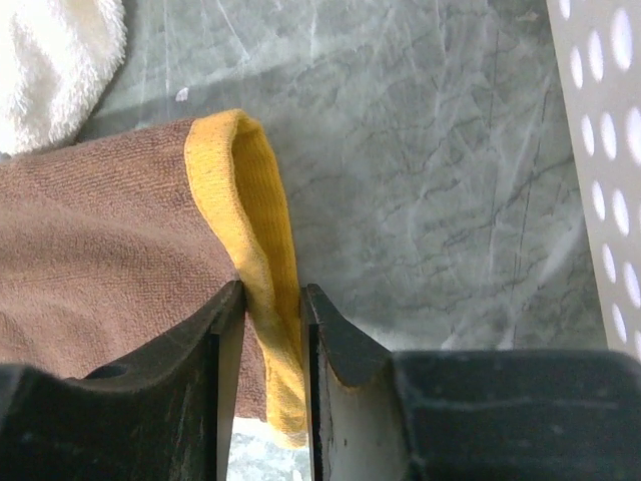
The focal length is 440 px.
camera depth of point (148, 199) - 137 mm
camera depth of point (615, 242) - 95 mm
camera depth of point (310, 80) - 137 mm
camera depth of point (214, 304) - 116 mm
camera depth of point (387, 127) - 134 mm
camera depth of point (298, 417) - 152 mm
